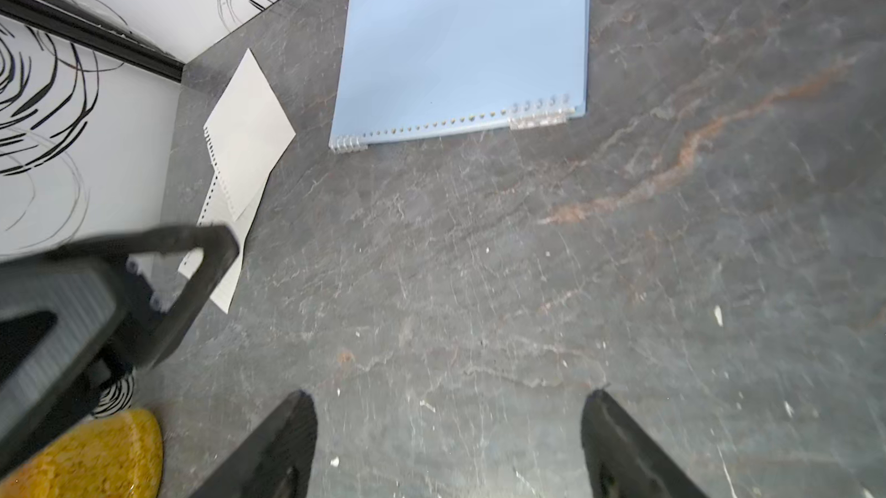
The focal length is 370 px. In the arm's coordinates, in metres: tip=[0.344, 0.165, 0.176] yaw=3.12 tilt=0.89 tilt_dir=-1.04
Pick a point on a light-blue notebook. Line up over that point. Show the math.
Light-blue notebook: pixel (465, 51)
Spot straight below the gripper: (595, 349)
Offset right in the picture ≈ -0.087 m
Offset up in the picture ≈ 0.223 m
Picture right, in the arm's axes = (cos(yaw), sin(yaw)) = (cos(3.12), sin(3.12)) = (-1.000, 0.022)
Picture up, in the arm's axes = (-sin(yaw), cos(yaw)) = (-0.022, -1.000)
Move = offset right * picture right + offset up * picture up = -0.087 * (-1.000, 0.022) + 0.223 * (-0.022, -1.000) = (0.082, -0.225) m
Target = tip + move = (0.344, 0.165) + (0.082, -0.225) = (0.426, -0.060) m
Length of the move = sqrt(0.082^2 + (-0.225)^2) = 0.239 m
Lined up already (within 0.02 m)? 0.239 >= 0.02, so no
